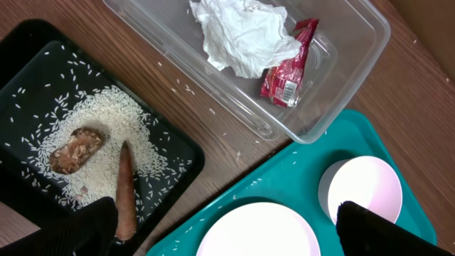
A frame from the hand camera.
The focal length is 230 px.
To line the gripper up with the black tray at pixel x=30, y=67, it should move 0.252 meters left and 0.014 meters up.
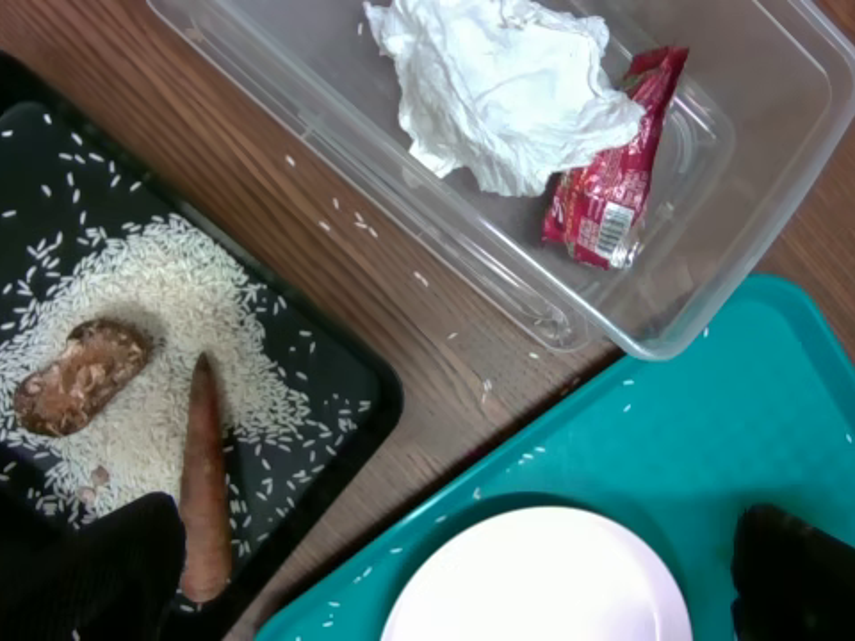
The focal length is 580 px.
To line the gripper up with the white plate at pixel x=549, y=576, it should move 0.052 meters right and 0.211 meters down.
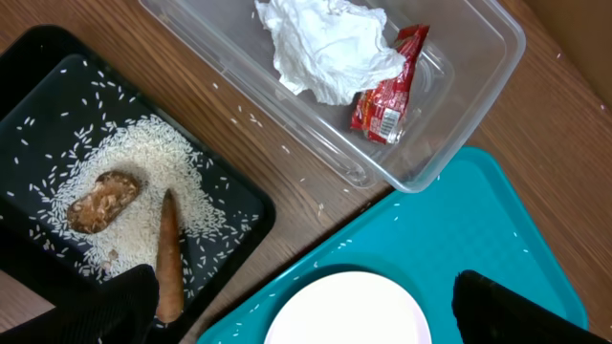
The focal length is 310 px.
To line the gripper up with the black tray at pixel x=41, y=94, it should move 0.252 meters left and 0.011 meters up.
